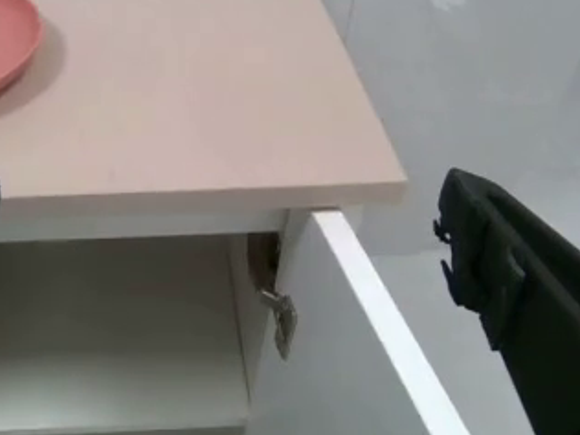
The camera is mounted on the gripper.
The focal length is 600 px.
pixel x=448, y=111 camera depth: 44.3 inches
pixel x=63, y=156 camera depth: 12.4 inches
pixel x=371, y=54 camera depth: 39.1 inches
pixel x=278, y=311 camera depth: 16.4 inches
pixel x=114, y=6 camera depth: 17.2 inches
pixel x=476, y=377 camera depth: 42.8 inches
